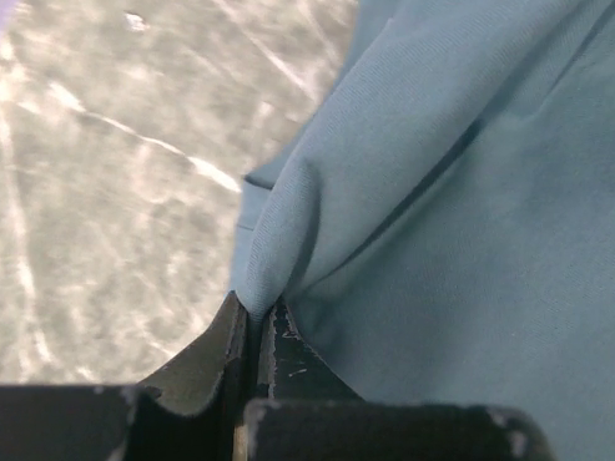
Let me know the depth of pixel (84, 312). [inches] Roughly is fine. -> Approx. 10 in.
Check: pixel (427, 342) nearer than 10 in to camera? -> Yes.
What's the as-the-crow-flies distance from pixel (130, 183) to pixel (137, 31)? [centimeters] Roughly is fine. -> Approx. 8 cm.
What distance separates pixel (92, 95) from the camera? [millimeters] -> Approx. 271 mm.
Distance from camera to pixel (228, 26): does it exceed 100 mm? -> Yes.
